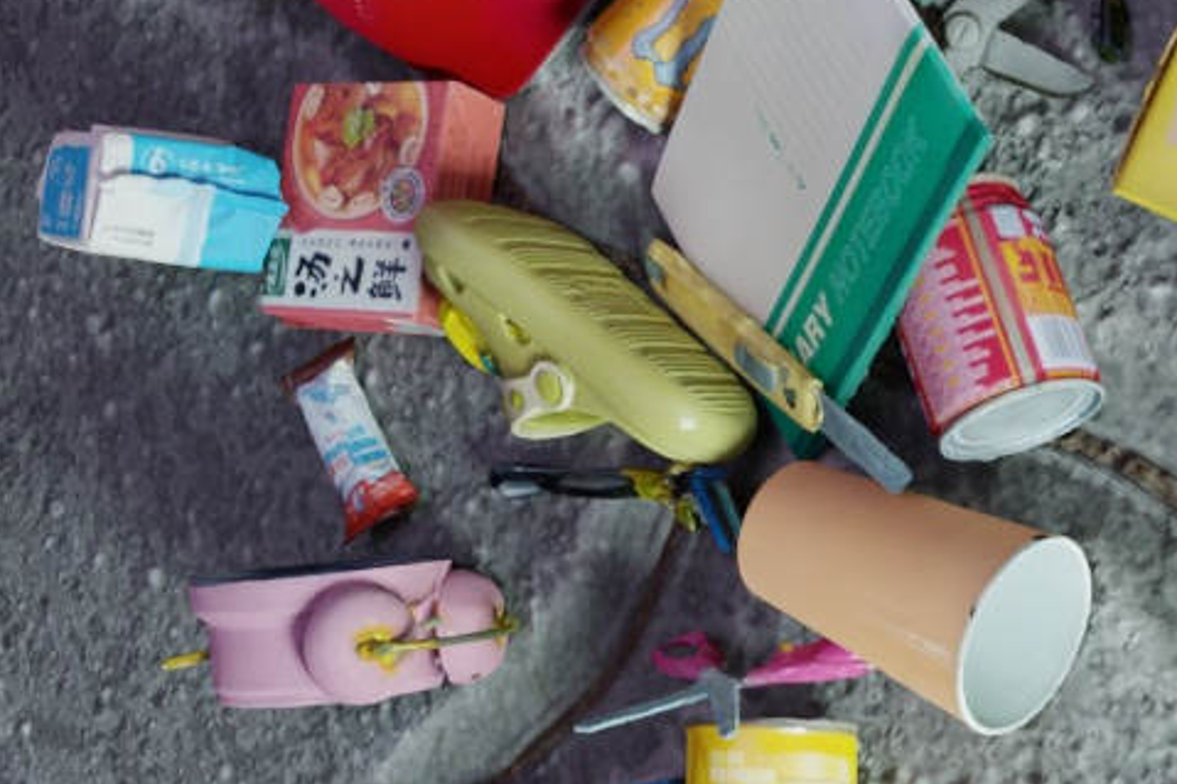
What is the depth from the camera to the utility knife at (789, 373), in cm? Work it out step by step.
Edge pixels: (645, 256), (905, 489)
Real span across the view ≈ 14.2 cm
Span in the image = √((905 - 645)² + (489 - 256)²) = 349 px
Focal length ≈ 2250 px
Depth = focal length × real span / span in the image = 2250 × 14.2 / 349 = 91.5 cm
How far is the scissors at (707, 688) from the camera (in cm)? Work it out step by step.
Edge pixels: (576, 733), (871, 671)
Real span across the view ≈ 11.9 cm
Span in the image = √((871 - 576)² + (733 - 671)²) = 301 px
Depth = focal length × real span / span in the image = 2250 × 11.9 / 301 = 89.0 cm
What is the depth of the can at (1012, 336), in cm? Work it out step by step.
Edge pixels: (970, 181), (1064, 435)
Real span across the view ≈ 10.3 cm
Span in the image = √((1064 - 970)² + (435 - 181)²) = 271 px
Depth = focal length × real span / span in the image = 2250 × 10.3 / 271 = 85.5 cm
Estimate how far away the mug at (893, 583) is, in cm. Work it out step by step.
Edge pixels: (736, 547), (1079, 651)
Real span across the view ≈ 13.7 cm
Span in the image = √((1079 - 736)² + (651 - 547)²) = 358 px
Depth = focal length × real span / span in the image = 2250 × 13.7 / 358 = 86.1 cm
